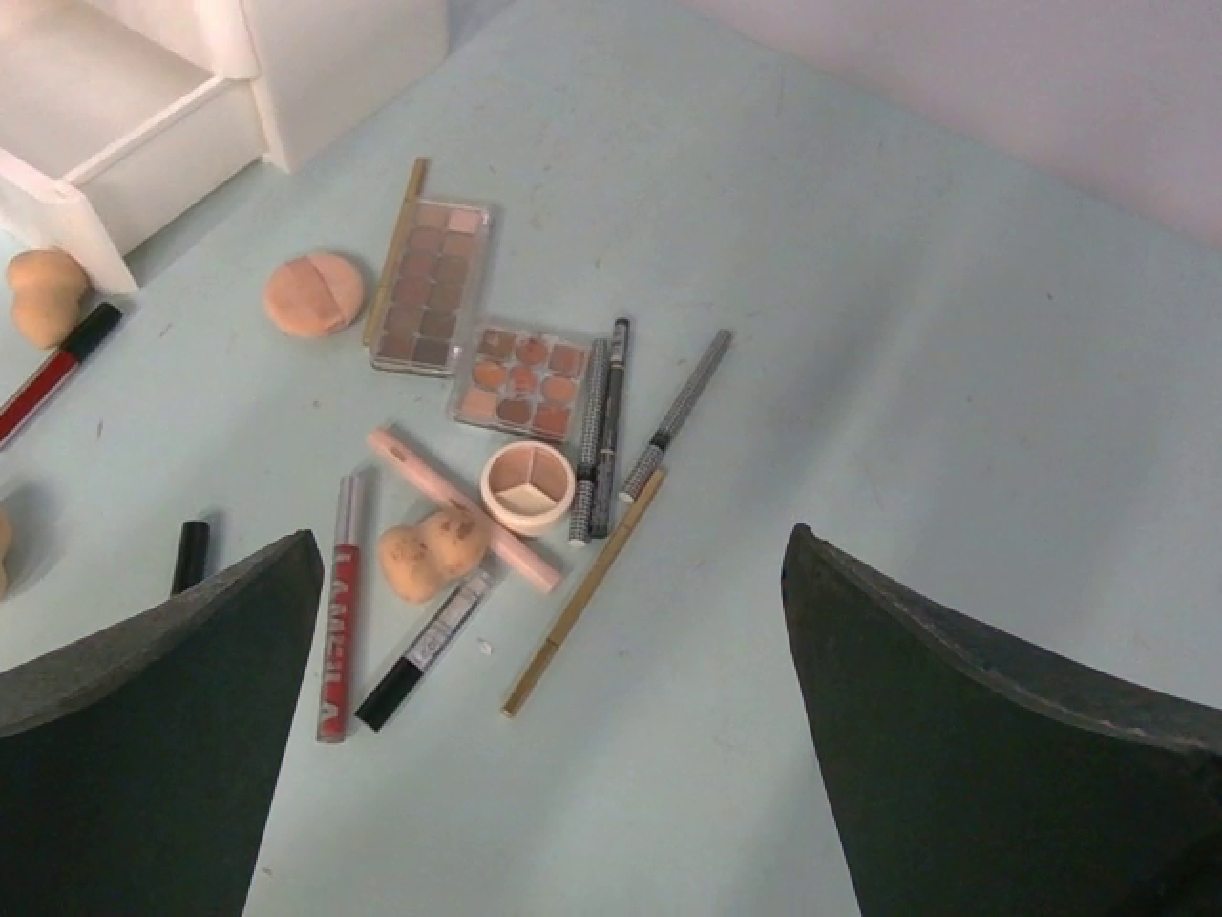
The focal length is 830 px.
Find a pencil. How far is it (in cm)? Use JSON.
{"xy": [653, 486], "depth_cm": 44.6}
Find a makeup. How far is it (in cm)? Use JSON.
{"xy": [41, 386], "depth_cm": 44.6}
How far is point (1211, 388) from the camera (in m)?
0.51
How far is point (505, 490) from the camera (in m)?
0.43
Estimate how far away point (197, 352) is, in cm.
47.2
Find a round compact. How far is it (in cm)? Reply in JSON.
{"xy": [529, 469], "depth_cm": 43.4}
